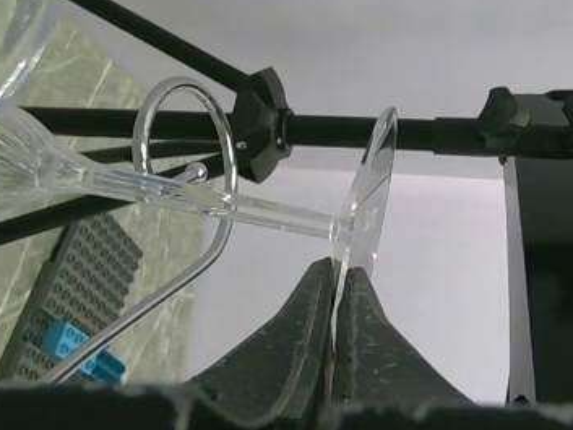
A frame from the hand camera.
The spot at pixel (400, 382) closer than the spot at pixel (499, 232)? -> Yes.
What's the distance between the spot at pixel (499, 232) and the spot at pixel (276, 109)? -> 0.658m.
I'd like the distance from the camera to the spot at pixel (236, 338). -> 0.994m.
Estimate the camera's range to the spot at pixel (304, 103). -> 0.787m.
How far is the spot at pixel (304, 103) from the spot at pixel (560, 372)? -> 0.588m.
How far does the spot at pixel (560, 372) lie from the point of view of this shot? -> 0.242m.
